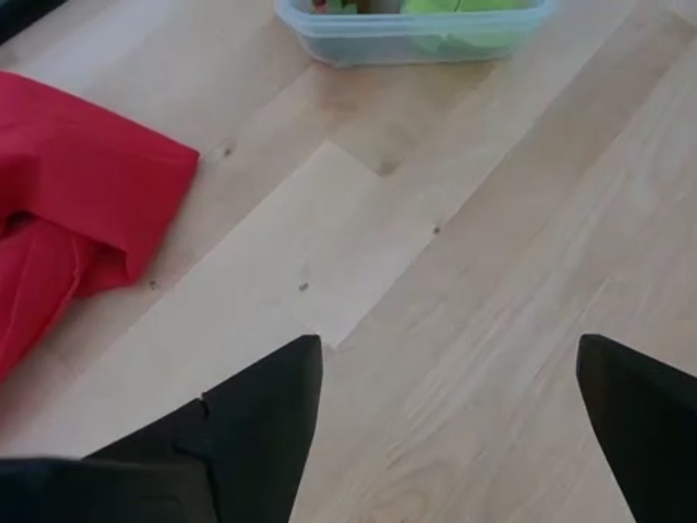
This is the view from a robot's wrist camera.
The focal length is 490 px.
<question>The gripper won't move. Which way, right or left in this image, does the red cloth located at (x=55, y=181) have to travel to get in line with it?
(A) right
(B) left</question>
<answer>(A) right</answer>
<question>Is the red cloth located at (x=55, y=181) positioned on the right or on the left of the container located at (x=394, y=38), as seen in the image?
(A) left
(B) right</question>
<answer>(A) left</answer>
<question>Judging by the image, which way, down or up, should the red cloth located at (x=55, y=181) go to reach the container located at (x=394, y=38)?
(A) down
(B) up</question>
<answer>(B) up</answer>
